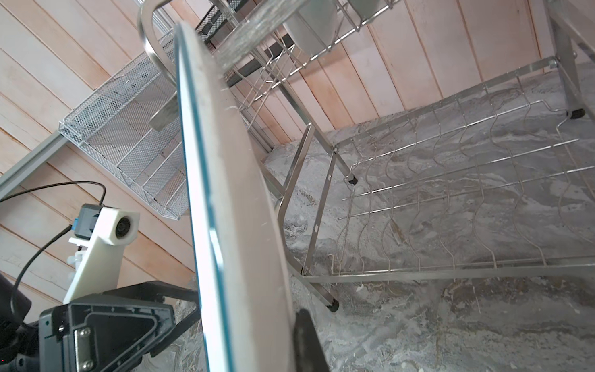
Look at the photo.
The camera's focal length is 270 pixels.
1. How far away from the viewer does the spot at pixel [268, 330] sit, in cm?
6.5 centimetres
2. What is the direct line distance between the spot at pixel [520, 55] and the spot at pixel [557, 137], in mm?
171 millimetres
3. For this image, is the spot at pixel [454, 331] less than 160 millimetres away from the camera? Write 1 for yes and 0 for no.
0
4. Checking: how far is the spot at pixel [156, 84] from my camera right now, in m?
0.649 metres
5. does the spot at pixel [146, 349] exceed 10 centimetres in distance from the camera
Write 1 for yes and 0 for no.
1
